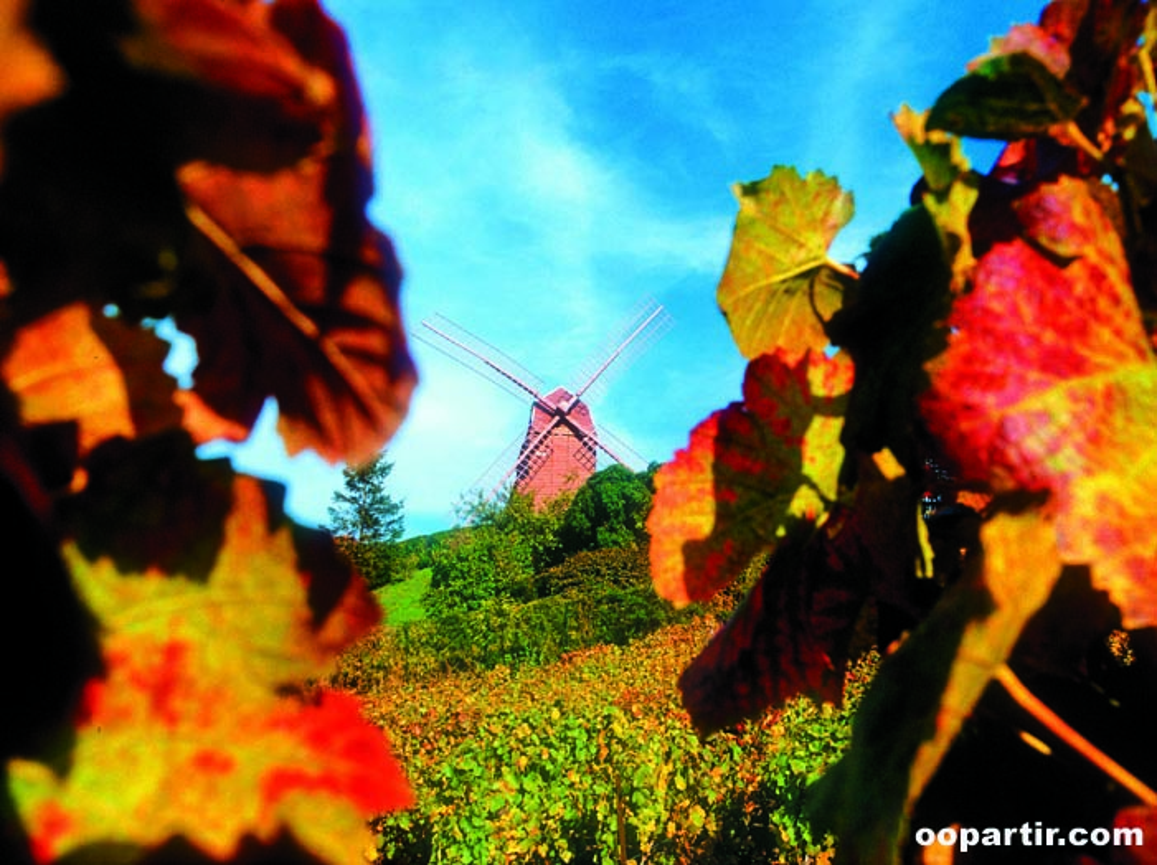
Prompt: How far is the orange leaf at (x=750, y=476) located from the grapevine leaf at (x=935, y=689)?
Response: ~11.2cm

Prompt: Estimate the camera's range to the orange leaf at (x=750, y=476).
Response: ~36.9cm

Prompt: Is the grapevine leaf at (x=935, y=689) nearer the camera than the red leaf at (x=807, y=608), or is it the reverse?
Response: the grapevine leaf

